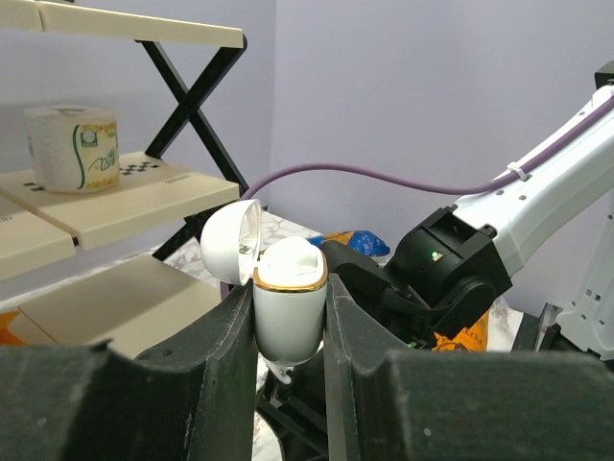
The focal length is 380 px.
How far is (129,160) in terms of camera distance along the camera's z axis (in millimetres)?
622

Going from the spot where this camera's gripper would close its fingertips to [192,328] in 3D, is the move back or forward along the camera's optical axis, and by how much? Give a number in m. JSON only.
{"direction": "back", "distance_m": 0.059}

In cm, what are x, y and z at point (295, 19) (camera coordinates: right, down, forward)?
(-3.2, -51.1, 88.6)

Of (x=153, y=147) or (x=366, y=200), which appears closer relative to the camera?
(x=153, y=147)

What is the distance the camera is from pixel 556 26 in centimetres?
61.4

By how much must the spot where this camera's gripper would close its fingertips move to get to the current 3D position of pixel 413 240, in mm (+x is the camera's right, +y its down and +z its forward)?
(94, -14, 171)

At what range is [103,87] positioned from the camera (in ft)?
2.137

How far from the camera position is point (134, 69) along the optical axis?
683 millimetres

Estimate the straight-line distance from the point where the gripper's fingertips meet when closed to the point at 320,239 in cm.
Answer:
70.3

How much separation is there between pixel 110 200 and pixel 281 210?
2.160 ft

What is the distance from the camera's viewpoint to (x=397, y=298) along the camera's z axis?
280 mm

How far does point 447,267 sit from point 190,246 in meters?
0.675

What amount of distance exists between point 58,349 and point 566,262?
2.777ft

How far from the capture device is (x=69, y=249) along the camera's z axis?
371 mm

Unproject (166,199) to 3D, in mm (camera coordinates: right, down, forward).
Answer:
(-185, -46, 483)

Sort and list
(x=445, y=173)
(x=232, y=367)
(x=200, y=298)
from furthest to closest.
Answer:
(x=445, y=173)
(x=200, y=298)
(x=232, y=367)

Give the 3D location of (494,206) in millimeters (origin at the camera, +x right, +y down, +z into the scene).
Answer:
(148, -23, 299)

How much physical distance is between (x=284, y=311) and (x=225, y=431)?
37mm

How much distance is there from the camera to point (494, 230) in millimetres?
286

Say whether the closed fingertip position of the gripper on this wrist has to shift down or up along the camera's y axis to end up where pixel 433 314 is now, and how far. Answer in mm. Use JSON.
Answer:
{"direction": "down", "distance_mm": 41}

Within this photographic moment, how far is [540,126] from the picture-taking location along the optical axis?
66.4cm

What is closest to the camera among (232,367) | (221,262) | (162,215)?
(232,367)

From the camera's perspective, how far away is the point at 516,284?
776mm

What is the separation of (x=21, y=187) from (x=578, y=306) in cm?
69.0

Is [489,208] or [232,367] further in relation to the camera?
[489,208]

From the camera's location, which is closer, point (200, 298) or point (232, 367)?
point (232, 367)

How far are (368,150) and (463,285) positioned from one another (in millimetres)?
645
